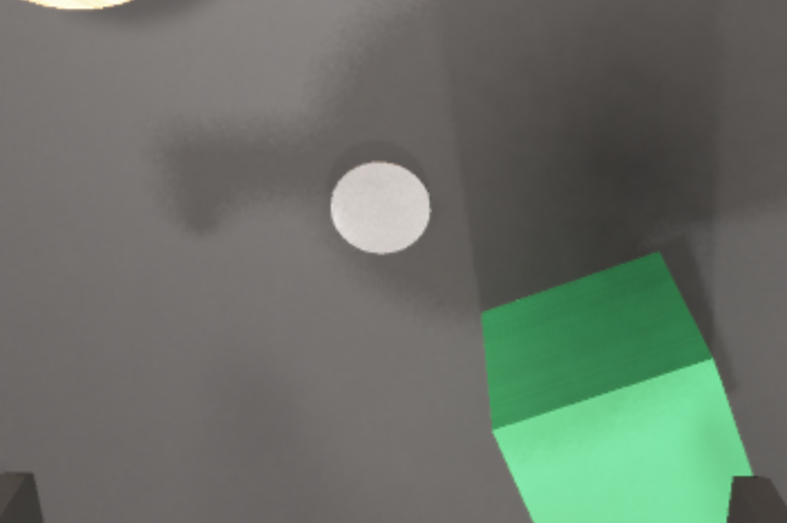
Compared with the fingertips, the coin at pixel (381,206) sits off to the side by 0.6 cm to the left.
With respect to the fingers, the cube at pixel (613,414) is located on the right.
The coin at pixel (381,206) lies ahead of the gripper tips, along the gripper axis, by 8.1 cm.
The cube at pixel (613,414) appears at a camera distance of 17.3 cm.
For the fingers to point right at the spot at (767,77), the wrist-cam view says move up.
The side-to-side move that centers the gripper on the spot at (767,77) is 7.7 cm to the right.
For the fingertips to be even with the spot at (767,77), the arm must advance 8.5 cm.
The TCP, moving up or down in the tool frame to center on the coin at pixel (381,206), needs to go 0.8 cm up.
